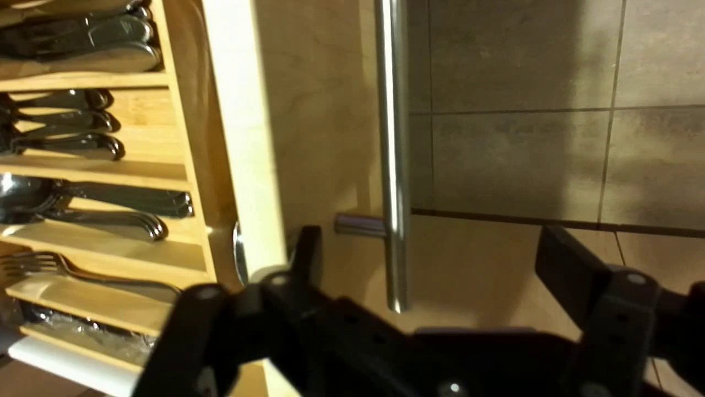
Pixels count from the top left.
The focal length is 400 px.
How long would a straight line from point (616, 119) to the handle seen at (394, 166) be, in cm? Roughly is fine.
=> About 81 cm
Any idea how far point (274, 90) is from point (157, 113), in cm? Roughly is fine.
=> About 17 cm
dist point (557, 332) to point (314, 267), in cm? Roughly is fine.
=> About 48 cm
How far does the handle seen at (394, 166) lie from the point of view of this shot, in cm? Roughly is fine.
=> About 16 cm
